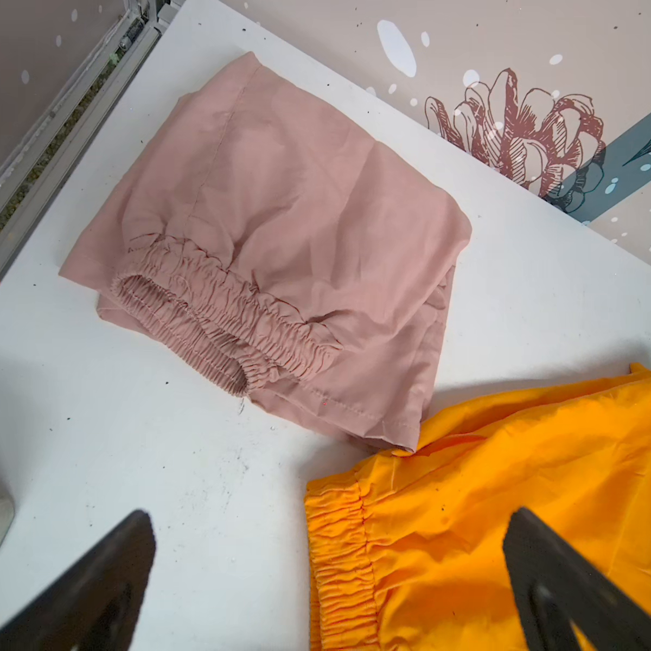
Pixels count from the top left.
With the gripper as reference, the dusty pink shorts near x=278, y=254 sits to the left.
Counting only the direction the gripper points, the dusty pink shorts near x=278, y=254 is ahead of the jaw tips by 22.6 cm.
